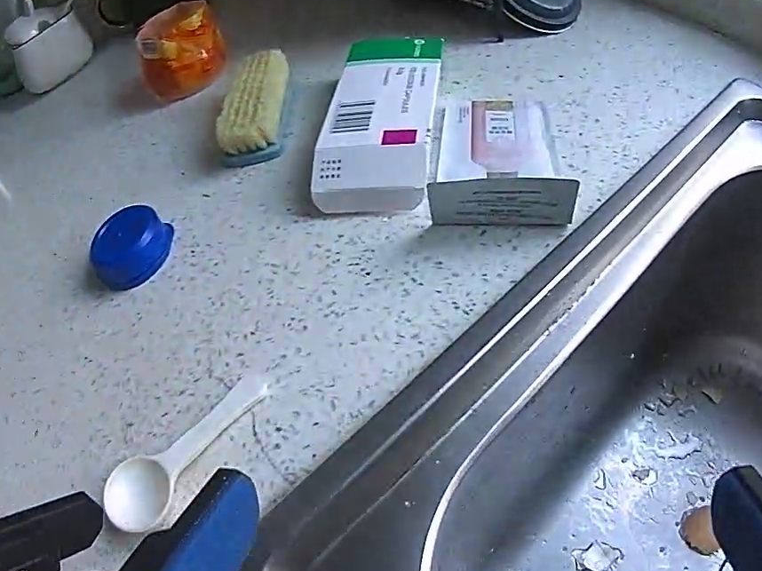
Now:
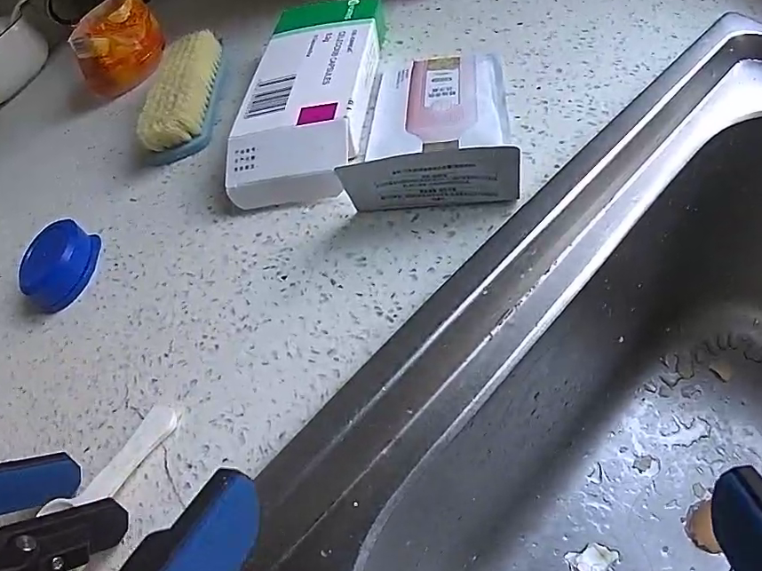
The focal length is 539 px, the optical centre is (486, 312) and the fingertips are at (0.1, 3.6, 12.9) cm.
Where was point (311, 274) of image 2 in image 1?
[393, 272]
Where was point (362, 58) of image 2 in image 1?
[433, 93]
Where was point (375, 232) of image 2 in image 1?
[448, 242]
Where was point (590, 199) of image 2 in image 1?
[627, 228]
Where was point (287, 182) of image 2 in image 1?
[370, 193]
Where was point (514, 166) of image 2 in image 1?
[572, 196]
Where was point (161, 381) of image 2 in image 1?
[247, 355]
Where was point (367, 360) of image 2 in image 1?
[448, 345]
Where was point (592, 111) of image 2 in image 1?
[625, 157]
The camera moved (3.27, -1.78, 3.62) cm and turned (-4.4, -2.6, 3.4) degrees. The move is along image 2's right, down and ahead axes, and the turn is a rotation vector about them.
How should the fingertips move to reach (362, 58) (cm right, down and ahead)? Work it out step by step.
Match in image 1: (433, 93)
Lens distortion: too large to triangulate
Estimated depth ≈ 21.6 cm
Right of the camera ≈ -5.5 cm
Down from the camera ≈ -11.3 cm
Offset = (right, down, depth) − fingertips = (-5.5, -11.3, 21.6) − (0.1, 3.6, 12.9) = (-5.6, -14.9, 8.7) cm
Would the fingertips close on that exact spot? no
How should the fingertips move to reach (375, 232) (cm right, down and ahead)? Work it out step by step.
Match in image 1: (448, 242)
Lens distortion: small
Corrected for the turn = (448, 242) rotated by (4.4, 2.6, -3.4) degrees = (467, 201)
Disparity in x = 467 − 375 = 92 px
Pixels from centre = 467 − 486 = -19 px
Depth = (focal length × move right − pixels from centre × move ahead) ÷ disparity = (539 × 3.27 − (-19) × 3.62) ÷ 92 = (1762.53 − (-68.78)) ÷ 92 = 1831.31 ÷ 92 = 19.9 cm
Right of the camera = (x − centre x) × depth ÷ focal length = (375 − 486) × 19.9 ÷ 539 = -4.1 cm
Down from the camera = (y − centre y) × depth ÷ focal length = (232 − 312) × 19.9 ÷ 539 = -3.0 cm
Offset = (right, down, depth) − fingertips = (-4.1, -3.0, 19.9) − (0.1, 3.6, 12.9) = (-4.2, -6.6, 7.0) cm
Would the fingertips close on that exact spot? no
